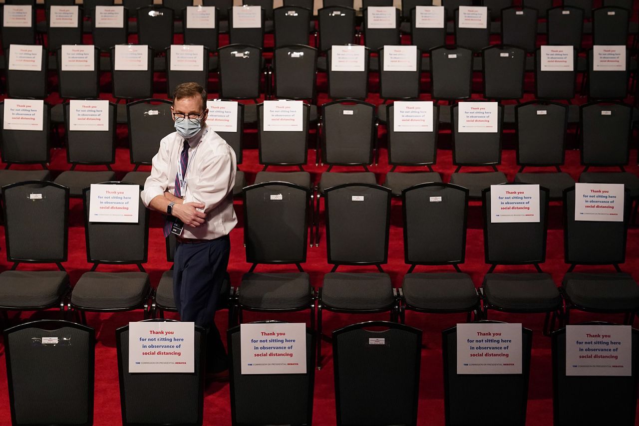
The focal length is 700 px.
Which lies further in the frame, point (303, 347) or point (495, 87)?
point (495, 87)

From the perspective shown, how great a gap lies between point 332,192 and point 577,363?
1842 mm

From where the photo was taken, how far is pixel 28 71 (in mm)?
6555

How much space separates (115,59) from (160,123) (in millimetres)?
1316

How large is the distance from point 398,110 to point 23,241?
9.58 ft

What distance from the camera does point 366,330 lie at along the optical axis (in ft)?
10.6

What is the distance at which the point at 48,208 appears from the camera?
441 cm

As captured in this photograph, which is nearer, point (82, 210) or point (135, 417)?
point (135, 417)

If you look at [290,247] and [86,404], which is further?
[290,247]

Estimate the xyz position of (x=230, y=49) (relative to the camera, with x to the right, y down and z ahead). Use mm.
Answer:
(-824, -1516, 6465)

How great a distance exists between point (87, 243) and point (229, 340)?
1.68 metres

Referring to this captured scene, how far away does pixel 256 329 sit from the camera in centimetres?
316

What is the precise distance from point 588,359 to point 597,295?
108 centimetres

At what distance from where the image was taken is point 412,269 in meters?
4.58

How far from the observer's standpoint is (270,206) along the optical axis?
14.5 feet

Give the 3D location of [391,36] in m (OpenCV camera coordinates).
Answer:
(0.76, -1.87, 7.39)

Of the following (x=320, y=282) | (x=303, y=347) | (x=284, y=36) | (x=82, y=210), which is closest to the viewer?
(x=303, y=347)

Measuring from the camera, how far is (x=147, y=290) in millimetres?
4277

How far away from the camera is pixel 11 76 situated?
259 inches

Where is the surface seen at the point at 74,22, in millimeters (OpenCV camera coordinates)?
(-2655, -2061, 7566)

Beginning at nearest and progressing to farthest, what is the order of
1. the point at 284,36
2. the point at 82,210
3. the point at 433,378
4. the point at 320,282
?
the point at 433,378, the point at 320,282, the point at 82,210, the point at 284,36

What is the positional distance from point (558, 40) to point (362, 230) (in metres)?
4.32

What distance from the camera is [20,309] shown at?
4.15 meters
